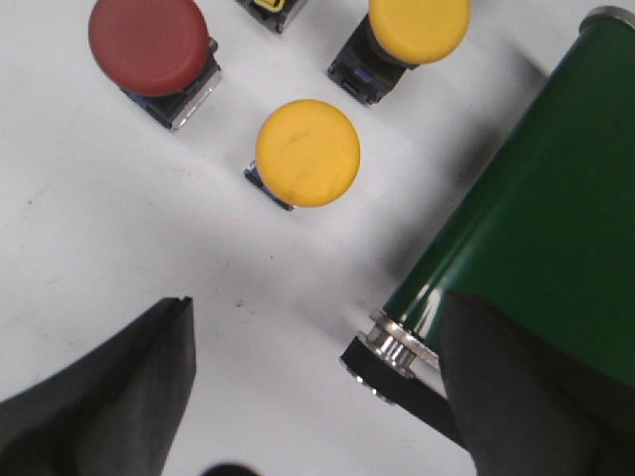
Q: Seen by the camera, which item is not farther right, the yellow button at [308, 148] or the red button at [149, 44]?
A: the red button
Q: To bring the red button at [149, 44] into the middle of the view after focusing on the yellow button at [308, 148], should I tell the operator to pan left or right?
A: left
